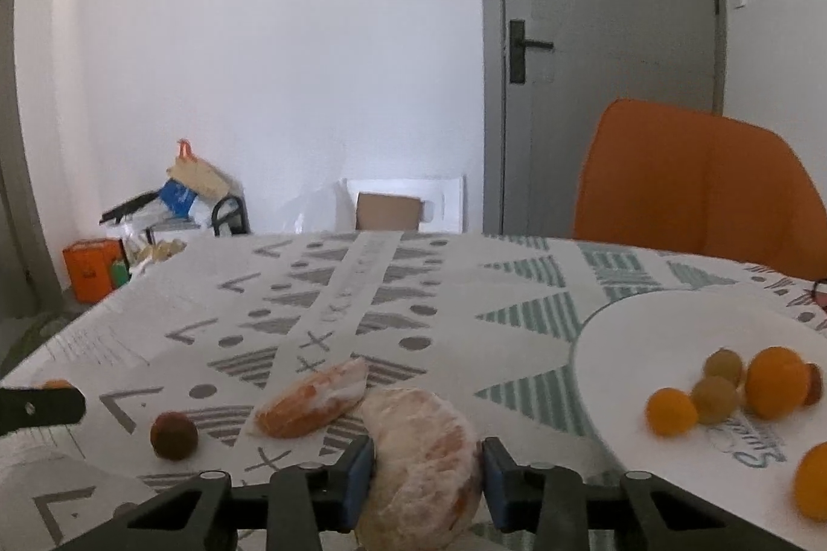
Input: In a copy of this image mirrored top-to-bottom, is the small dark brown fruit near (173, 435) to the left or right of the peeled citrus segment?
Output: left
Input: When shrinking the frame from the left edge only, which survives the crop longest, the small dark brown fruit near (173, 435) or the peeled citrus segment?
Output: the peeled citrus segment
